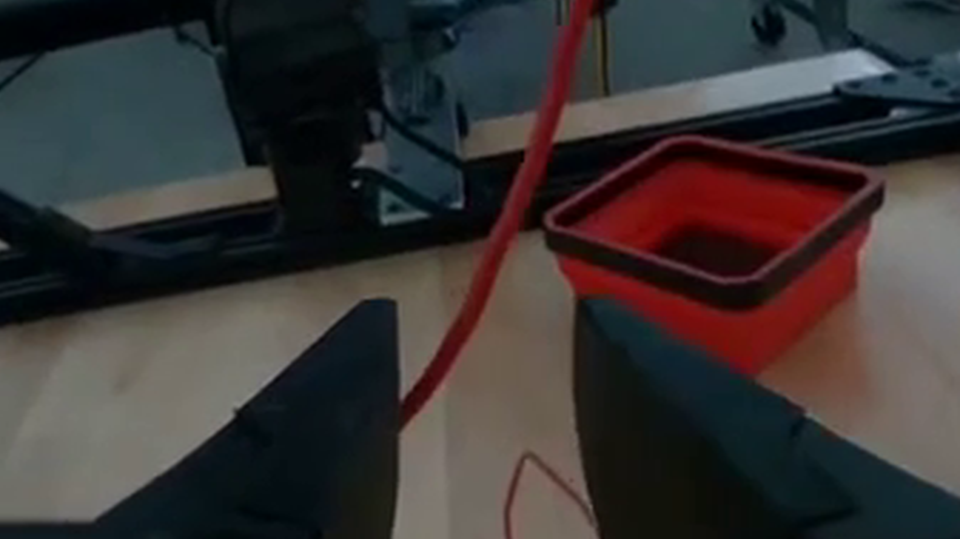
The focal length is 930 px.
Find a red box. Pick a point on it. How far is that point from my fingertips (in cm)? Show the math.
Where the fingertips would meet: at (484, 336), depth ~ 10.9 cm
Red box: at (713, 235), depth ~ 46.7 cm
Ahead = object depth - fingertip depth = 46.7 - 10.9 = 35.8 cm
Right of the fingertips ~ 15.1 cm
Down from the fingertips ~ 1.0 cm
Total distance = sqrt(ahead**2 + right**2 + down**2) = sqrt(35.8**2 + 15.1**2 + 1.0**2) = 38.9 cm
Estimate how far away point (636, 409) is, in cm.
7.9
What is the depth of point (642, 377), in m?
0.079
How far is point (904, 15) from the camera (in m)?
2.813
